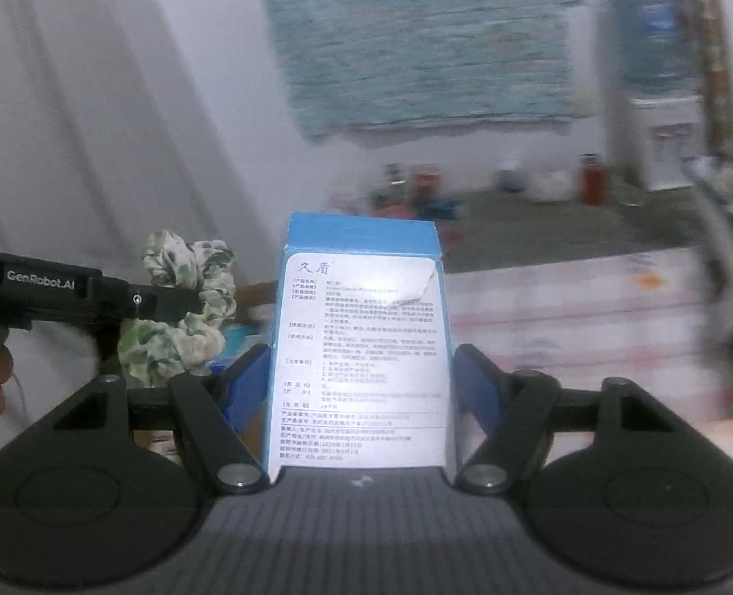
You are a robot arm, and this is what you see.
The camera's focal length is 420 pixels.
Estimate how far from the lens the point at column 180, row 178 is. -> About 5.5 feet
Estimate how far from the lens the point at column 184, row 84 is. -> About 4.6 feet
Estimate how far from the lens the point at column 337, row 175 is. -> About 6.6 feet
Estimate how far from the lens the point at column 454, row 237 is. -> About 5.3 feet
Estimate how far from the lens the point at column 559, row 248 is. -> About 4.2 feet
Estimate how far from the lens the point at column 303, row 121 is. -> About 6.1 feet
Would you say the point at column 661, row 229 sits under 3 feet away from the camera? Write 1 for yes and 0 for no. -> 0
